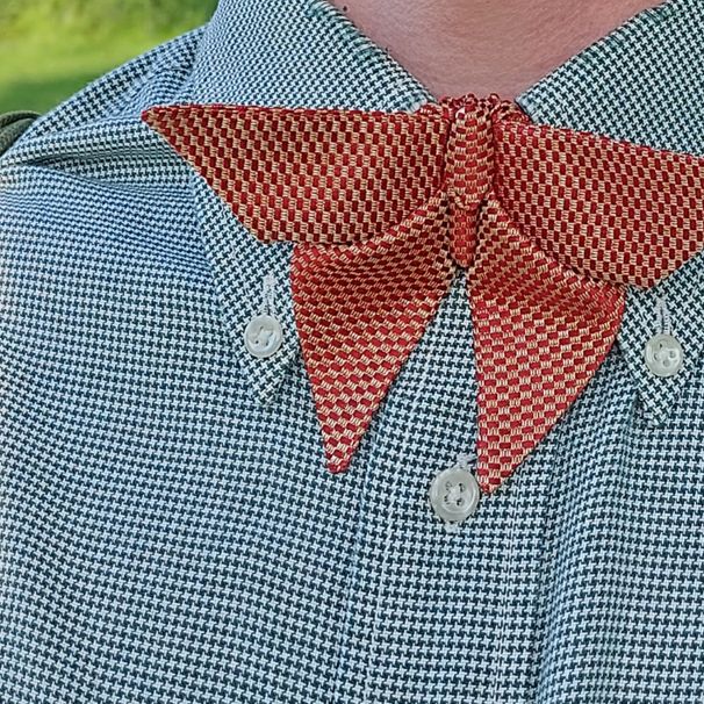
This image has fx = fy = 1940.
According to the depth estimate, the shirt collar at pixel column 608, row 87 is 46 cm from the camera.
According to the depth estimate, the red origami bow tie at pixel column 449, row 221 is 45 cm from the camera.
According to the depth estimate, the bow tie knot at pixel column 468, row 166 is 44 cm from the camera.
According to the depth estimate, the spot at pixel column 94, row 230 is 49 cm from the camera.
